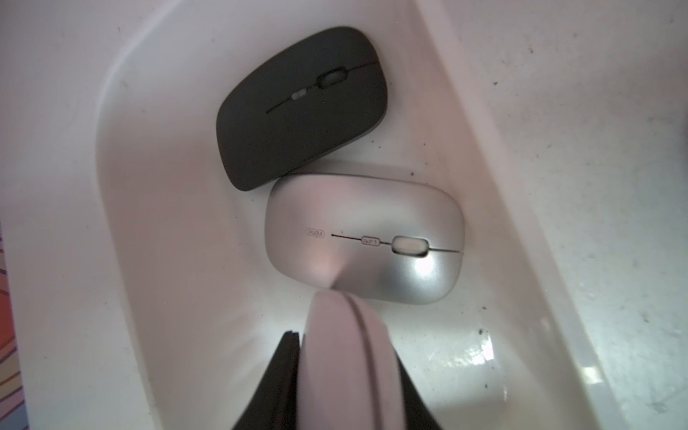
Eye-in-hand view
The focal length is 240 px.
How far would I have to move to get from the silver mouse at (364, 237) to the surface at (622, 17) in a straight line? The actual distance between the silver mouse at (364, 237) and the surface at (622, 17) is close to 14.3 cm.
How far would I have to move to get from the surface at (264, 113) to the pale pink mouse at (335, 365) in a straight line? The actual distance between the surface at (264, 113) and the pale pink mouse at (335, 365) is close to 12.1 cm.
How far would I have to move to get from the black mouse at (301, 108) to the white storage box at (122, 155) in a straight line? The actual distance between the black mouse at (301, 108) and the white storage box at (122, 155) is close to 9.6 cm.
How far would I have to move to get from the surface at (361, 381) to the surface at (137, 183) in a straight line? The actual distance between the surface at (361, 381) and the surface at (137, 183) is close to 14.5 cm.
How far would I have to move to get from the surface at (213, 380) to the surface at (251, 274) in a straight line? The actual distance between the surface at (213, 380) and the surface at (251, 274) is close to 5.8 cm.
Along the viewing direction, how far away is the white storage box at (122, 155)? The white storage box at (122, 155) appears at a camera distance of 12.6 cm.
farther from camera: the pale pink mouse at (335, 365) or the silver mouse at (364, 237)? Comparing the silver mouse at (364, 237) and the pale pink mouse at (335, 365), the more distant object is the silver mouse.
